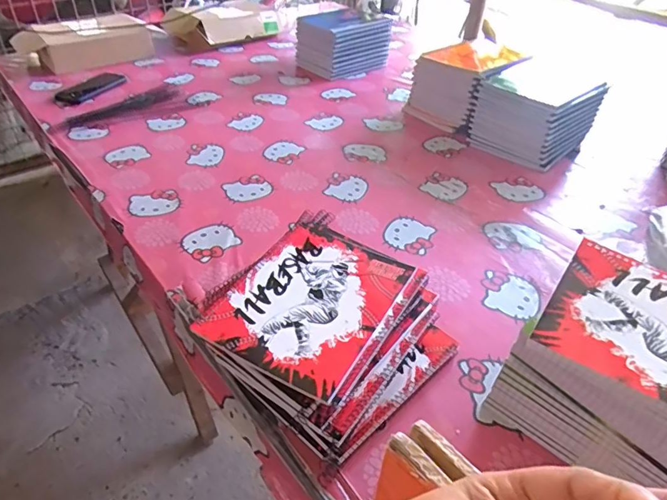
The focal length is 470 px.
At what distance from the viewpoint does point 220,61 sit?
129.6cm

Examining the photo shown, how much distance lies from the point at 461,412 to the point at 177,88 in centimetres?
97.9

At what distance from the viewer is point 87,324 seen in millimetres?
1654

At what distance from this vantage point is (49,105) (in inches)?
40.06

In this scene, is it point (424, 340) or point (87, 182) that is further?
point (87, 182)

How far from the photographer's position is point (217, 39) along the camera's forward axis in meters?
1.340

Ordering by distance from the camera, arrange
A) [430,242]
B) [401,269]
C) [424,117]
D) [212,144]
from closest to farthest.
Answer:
[401,269], [430,242], [212,144], [424,117]

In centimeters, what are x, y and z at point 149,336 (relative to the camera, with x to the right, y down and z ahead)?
(-53.2, 25.0, 132.4)

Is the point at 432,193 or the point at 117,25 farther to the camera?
the point at 117,25

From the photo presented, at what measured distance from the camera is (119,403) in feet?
4.596

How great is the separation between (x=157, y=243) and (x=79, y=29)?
896 mm

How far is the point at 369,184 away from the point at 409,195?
7.3 centimetres

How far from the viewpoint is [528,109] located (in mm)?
869

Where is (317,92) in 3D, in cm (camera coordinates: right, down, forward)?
(-4.0, -37.8, 112.8)

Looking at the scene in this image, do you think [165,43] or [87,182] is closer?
[87,182]

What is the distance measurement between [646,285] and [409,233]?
12.99 inches

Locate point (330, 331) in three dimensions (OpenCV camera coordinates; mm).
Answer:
(-3, 76, 441)

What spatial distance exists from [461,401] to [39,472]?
128.4cm

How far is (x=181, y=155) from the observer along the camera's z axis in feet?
2.793

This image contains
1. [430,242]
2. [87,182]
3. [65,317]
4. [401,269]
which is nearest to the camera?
[401,269]

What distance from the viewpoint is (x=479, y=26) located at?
5.669 feet

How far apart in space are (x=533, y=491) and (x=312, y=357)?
0.783 ft

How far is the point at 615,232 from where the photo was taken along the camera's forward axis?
0.736 metres
